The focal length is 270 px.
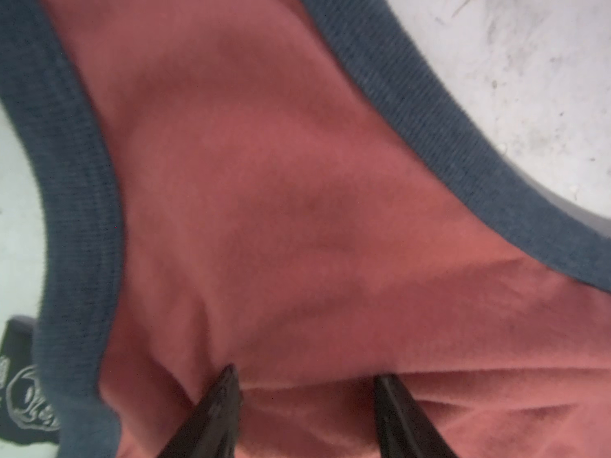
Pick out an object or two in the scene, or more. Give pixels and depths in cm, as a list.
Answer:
- black label (17, 401): 8.4 cm

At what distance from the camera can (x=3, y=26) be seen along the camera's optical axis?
6.2 cm

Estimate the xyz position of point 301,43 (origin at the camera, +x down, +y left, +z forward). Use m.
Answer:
(-0.044, 0.001, 0.069)

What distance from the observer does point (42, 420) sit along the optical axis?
86mm

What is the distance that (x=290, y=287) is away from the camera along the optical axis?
80mm

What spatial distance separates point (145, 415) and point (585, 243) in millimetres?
147

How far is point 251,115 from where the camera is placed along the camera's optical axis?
0.233 ft

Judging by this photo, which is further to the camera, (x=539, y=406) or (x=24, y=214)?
(x=539, y=406)

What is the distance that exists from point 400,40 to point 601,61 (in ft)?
0.212

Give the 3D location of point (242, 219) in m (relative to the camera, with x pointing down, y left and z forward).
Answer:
(-0.002, 0.017, 0.074)

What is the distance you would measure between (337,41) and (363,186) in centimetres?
3.5

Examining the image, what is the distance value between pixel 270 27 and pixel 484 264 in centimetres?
8.9

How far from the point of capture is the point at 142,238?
7.5cm

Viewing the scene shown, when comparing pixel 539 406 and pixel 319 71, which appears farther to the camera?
pixel 539 406

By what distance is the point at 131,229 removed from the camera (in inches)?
2.92

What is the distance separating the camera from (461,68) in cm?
7.6

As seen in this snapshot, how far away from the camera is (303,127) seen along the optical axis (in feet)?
0.238
